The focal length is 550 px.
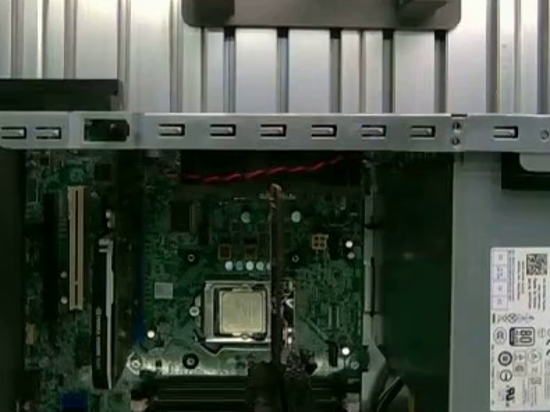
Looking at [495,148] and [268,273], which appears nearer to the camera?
[495,148]

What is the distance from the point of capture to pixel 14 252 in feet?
1.227

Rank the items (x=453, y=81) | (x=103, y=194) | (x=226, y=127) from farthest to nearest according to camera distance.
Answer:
(x=453, y=81)
(x=103, y=194)
(x=226, y=127)

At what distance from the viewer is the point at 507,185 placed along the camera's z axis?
0.852 feet

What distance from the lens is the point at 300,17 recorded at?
40.0 centimetres

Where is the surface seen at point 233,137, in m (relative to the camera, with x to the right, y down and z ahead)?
(-0.018, -0.030, 0.238)

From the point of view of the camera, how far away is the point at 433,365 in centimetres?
29.2

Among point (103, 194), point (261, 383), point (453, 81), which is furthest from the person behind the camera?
point (453, 81)

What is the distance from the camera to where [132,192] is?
14.25 inches

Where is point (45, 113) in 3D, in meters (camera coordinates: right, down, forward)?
(-0.099, -0.040, 0.231)

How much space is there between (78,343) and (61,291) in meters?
0.040

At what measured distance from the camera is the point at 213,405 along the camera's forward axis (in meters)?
0.404

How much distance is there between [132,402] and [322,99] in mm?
255

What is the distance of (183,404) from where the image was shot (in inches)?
15.86

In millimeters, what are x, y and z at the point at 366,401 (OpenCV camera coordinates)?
(68, 145, 425)

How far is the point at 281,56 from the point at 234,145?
0.194 meters

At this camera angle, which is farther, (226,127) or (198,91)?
(198,91)

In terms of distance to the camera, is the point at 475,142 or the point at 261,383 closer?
the point at 261,383

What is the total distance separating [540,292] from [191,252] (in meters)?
0.226

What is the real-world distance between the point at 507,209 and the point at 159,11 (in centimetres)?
27.6

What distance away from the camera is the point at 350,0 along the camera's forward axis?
0.401 metres

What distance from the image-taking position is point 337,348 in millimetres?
411

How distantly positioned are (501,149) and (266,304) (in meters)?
0.207
